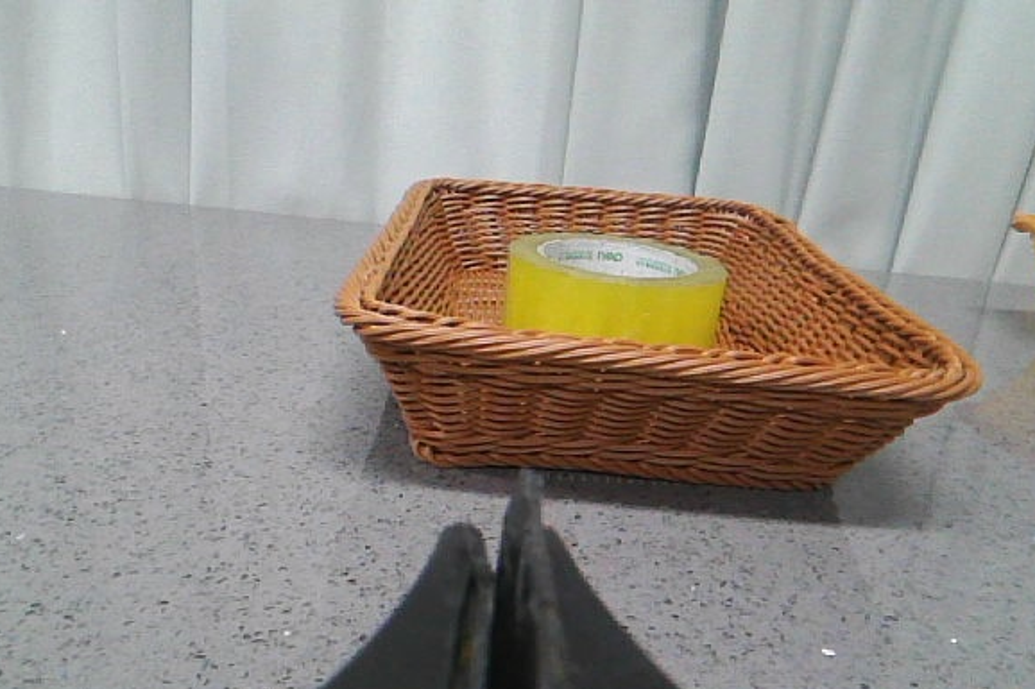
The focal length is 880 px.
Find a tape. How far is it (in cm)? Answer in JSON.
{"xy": [584, 285], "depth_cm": 40.1}
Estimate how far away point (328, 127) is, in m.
0.744
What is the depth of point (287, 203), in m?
0.768
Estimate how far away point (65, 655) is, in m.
0.233
